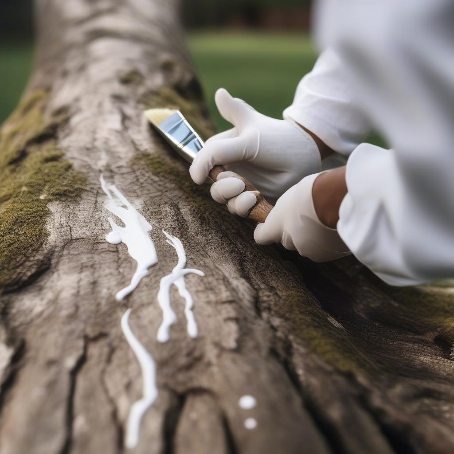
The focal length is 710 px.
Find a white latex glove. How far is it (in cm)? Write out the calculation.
Position in the image: (256, 150)
Endpoints: (205, 142), (320, 162)
Size in the image = sqrt((320 - 205)^2 + (162 - 142)^2) = 117 px
True size ≈ 14.1 cm
Depth = focal length * true size / size in the image = 710 * 14.1 / 117 = 85.6 cm
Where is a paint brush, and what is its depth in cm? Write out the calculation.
Position in the image: (193, 146)
Endpoints: (149, 109), (267, 214)
Size in the image = sqrt((267 - 149)^2 + (214 - 109)^2) = 158 px
True size ≈ 19.9 cm
Depth = focal length * true size / size in the image = 710 * 19.9 / 158 = 89.4 cm
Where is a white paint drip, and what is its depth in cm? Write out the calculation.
Position in the image: (146, 383)
Endpoints: (130, 310), (135, 445)
Size in the image = sqrt((135 - 130)^2 + (445 - 310)^2) = 135 px
True size ≈ 11.8 cm
Depth = focal length * true size / size in the image = 710 * 11.8 / 135 = 62.1 cm
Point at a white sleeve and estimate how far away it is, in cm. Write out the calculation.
Position in the image: (328, 105)
Endpoints: (314, 65), (347, 154)
Size in the image = sqrt((347 - 314)^2 + (154 - 65)^2) = 95 px
True size ≈ 11.9 cm
Depth = focal length * true size / size in the image = 710 * 11.9 / 95 = 88.9 cm
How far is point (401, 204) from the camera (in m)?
0.636
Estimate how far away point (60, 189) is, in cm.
82.9
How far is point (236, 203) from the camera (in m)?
0.800
